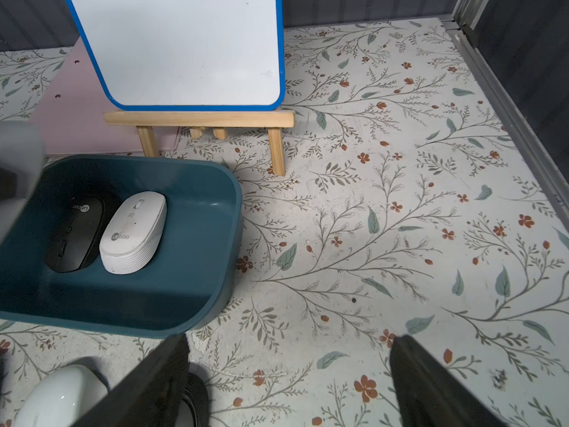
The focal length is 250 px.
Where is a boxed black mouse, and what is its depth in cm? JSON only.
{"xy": [73, 236], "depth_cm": 28.4}
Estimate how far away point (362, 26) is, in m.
0.513
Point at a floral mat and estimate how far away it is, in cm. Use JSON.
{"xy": [410, 216], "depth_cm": 30.9}
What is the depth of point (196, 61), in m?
0.264
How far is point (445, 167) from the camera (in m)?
0.341
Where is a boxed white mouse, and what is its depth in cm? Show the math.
Position in the image: (134, 233)
Endpoints: (109, 221), (159, 243)
Size in the image = sqrt((159 - 109)^2 + (243 - 221)^2) = 55 px
Real size ≈ 6.0 cm
Depth = focal length * real size / size in the image = 250 * 6.0 / 55 = 27.3 cm
